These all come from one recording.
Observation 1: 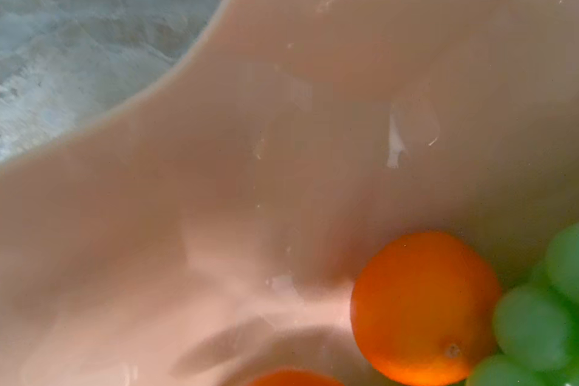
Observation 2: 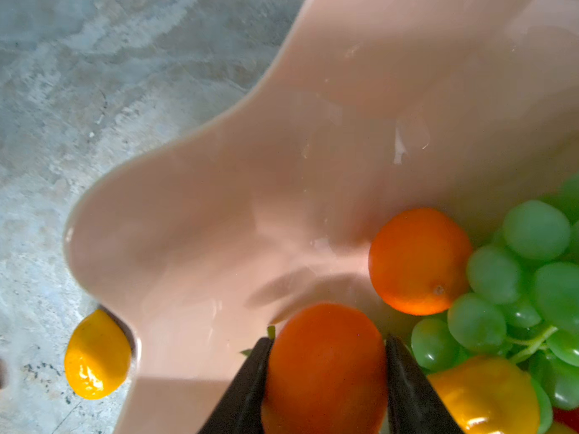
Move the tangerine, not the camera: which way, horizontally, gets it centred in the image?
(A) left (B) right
(A) left
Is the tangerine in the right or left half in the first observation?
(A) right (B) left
(A) right
